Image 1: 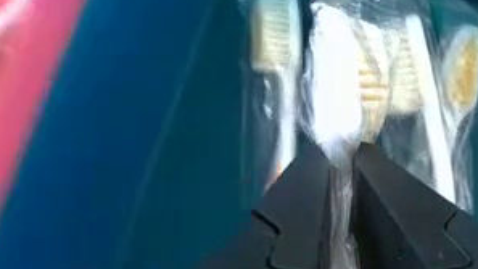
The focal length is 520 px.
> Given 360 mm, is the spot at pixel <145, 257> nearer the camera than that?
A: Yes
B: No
A
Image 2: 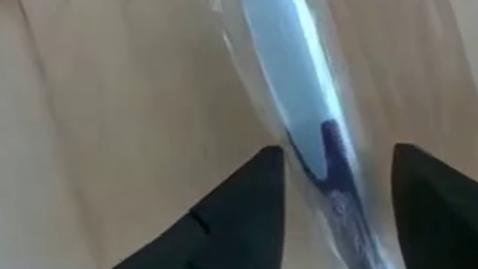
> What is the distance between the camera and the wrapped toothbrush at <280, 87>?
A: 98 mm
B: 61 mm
A
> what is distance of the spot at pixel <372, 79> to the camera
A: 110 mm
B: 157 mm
A
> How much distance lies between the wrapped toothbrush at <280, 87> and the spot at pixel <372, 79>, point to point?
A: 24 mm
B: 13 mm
A
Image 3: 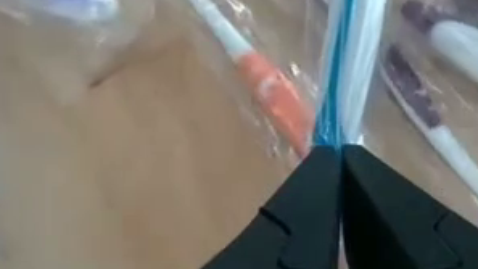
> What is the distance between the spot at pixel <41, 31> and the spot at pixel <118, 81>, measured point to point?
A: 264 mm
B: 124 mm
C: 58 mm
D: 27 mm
D
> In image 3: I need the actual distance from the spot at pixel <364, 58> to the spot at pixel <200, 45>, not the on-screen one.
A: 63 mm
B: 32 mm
A
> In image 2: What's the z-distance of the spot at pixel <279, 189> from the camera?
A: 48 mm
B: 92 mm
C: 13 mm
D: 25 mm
B
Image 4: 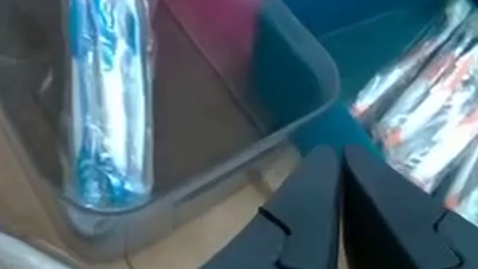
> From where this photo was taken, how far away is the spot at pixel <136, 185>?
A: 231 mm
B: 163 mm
A
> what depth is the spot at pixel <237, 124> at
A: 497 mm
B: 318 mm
B
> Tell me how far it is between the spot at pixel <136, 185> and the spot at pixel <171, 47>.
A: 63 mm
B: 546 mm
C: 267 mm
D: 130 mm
D
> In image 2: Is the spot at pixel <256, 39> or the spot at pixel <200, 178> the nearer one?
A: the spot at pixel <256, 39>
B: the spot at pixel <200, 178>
A
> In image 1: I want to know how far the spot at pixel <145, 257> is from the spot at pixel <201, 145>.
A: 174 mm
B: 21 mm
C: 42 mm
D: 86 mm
C
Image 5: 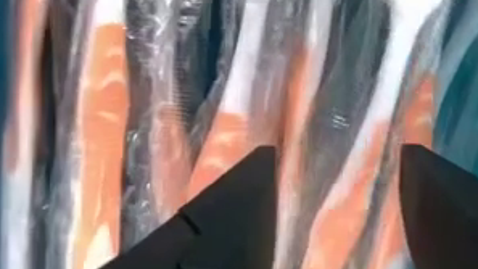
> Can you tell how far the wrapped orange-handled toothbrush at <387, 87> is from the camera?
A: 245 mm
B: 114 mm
B
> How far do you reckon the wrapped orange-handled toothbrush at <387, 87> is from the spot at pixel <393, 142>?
15 mm
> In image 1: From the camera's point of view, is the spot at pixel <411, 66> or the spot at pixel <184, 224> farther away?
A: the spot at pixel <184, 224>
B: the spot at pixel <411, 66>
A
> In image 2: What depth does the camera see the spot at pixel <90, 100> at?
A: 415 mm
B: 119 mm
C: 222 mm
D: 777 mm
B
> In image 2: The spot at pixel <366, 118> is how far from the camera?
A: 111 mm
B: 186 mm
A
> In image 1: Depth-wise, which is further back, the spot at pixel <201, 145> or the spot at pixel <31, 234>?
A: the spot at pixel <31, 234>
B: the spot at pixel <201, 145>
B
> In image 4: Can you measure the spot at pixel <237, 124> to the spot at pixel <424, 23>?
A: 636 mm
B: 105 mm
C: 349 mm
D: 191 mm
D
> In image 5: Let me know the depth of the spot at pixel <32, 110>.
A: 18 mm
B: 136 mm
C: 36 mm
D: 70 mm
B
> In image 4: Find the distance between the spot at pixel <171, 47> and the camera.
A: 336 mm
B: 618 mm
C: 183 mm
A
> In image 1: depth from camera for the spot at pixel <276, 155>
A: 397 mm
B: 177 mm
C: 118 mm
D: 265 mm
B
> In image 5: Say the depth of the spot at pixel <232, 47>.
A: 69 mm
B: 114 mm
B
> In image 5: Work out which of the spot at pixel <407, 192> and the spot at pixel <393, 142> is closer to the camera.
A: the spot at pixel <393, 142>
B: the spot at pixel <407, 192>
B
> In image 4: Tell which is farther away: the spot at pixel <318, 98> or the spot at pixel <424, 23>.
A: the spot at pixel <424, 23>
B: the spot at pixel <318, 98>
A
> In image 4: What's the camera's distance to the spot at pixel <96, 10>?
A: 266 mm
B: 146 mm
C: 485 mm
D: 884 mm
A
